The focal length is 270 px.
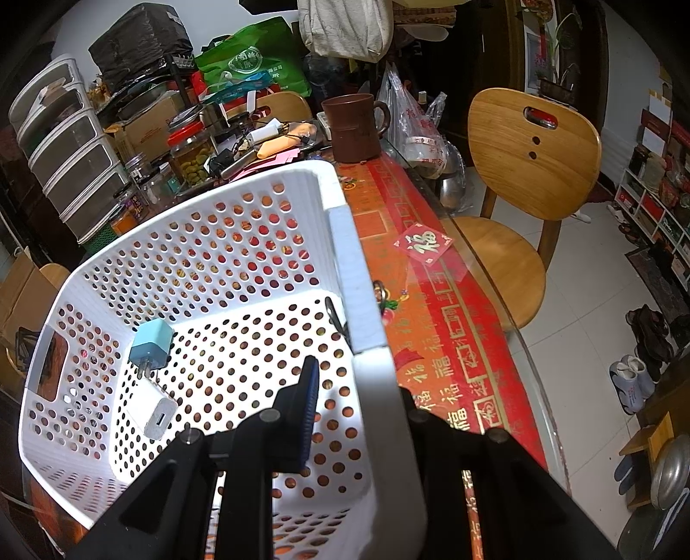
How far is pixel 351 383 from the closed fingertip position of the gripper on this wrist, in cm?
6.2

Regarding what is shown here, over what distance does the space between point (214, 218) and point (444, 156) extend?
697 millimetres

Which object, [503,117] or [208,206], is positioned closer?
[208,206]

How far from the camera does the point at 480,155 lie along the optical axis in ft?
2.06

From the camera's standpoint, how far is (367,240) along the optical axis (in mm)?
288

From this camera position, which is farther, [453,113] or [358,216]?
[453,113]

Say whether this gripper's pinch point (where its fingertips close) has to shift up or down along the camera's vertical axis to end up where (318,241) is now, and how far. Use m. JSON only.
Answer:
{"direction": "up", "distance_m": 0.078}

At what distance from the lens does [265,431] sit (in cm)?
7.1

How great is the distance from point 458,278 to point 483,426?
5.41 inches

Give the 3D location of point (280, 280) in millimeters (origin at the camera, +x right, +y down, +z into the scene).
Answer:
(-55, -14, 231)

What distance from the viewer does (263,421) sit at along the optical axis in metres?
0.08

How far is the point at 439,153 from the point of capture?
0.63m

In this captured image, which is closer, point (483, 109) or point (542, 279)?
point (483, 109)

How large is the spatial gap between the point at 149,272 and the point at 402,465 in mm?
255

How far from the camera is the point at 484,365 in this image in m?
0.18

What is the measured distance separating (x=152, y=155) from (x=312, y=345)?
1051mm

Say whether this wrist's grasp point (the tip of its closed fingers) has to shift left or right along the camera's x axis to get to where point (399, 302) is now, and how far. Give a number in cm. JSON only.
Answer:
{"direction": "right", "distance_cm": 5.0}

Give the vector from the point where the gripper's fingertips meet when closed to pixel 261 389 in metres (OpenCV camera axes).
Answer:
(-0.065, 0.037, 0.063)

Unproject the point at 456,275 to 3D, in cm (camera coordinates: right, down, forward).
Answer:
(11.0, -1.9, 23.7)

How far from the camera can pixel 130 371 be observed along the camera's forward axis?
0.735 ft

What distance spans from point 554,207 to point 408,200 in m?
0.56

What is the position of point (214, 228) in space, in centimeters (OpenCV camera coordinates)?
(-10.0, -5.3, 18.7)

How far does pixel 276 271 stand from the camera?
0.22 meters

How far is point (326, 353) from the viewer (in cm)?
20.3

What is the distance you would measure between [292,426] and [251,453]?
0.02 metres

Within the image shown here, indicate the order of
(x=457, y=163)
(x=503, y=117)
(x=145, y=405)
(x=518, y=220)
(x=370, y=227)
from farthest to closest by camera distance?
1. (x=518, y=220)
2. (x=457, y=163)
3. (x=503, y=117)
4. (x=370, y=227)
5. (x=145, y=405)

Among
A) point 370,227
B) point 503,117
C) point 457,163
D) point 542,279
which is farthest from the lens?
point 457,163
